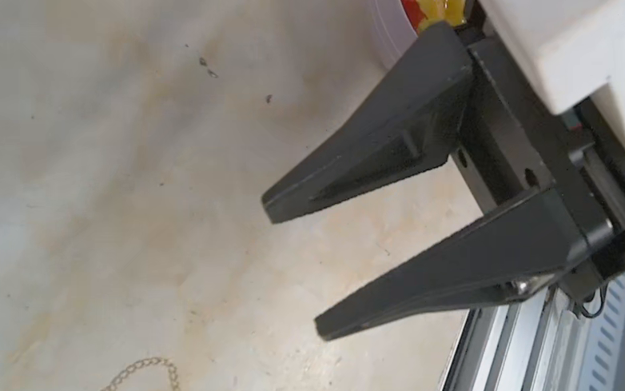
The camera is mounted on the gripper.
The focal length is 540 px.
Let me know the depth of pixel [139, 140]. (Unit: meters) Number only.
0.27

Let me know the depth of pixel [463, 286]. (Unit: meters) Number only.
0.15

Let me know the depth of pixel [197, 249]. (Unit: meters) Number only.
0.27

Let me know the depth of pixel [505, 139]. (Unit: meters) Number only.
0.16

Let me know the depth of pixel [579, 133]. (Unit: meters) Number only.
0.14

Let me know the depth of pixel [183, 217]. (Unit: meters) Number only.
0.27

